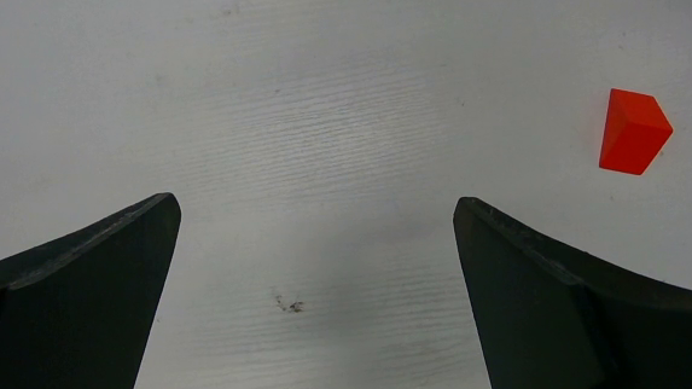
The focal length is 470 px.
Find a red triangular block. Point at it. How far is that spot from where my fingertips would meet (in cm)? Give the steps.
Where the fingertips would meet: at (315, 206), depth ≈ 14.9 cm
Red triangular block: at (634, 133), depth ≈ 25.6 cm
Forward = object depth - fingertip depth = 25.6 - 14.9 = 10.7 cm
Right of the fingertips ≈ 17.1 cm
Down from the fingertips ≈ -2.7 cm
Distance = √(forward² + right² + down²) = √(10.7² + 17.1² + (-2.7)²) = 20.4 cm
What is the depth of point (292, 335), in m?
0.278
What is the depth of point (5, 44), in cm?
30.4
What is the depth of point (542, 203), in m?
0.275
